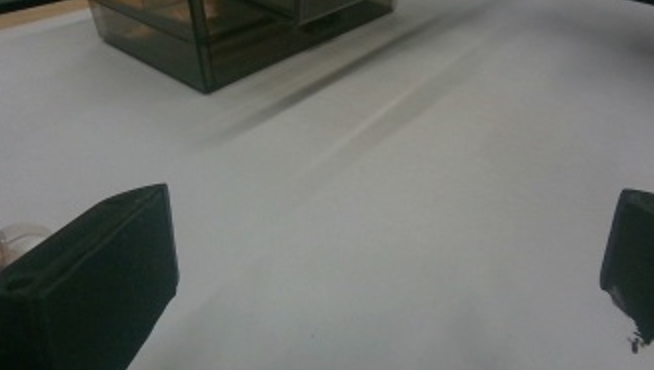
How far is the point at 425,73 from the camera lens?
13.05 inches

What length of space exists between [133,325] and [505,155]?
0.764 feet

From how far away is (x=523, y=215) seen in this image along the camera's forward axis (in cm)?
21.7

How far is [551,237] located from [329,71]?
0.197m

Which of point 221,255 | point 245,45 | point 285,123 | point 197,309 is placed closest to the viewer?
point 197,309

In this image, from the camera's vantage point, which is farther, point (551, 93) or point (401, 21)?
point (401, 21)

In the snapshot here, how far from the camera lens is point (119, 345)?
68 millimetres

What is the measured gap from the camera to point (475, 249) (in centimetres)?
19.9

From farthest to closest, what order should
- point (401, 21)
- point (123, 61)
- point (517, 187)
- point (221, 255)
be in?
point (401, 21), point (123, 61), point (517, 187), point (221, 255)

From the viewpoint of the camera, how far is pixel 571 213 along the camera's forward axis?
0.718 feet

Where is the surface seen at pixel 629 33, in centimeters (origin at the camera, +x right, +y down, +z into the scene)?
(29.8, -15.0, 41.1)

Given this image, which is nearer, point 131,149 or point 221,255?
point 221,255

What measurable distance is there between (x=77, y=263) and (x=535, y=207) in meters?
0.215

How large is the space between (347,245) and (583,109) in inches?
8.51

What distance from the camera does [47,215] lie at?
0.688ft

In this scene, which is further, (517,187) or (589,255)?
(517,187)

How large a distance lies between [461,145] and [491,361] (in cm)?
13.9

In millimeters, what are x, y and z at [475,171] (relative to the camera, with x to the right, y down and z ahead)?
(84, -8, 243)

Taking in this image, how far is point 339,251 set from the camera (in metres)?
0.196

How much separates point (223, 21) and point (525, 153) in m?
0.206

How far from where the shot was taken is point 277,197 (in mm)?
223

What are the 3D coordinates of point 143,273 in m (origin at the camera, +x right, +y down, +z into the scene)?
(-0.031, 0.015, 0.074)

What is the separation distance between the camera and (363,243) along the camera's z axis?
0.657 ft
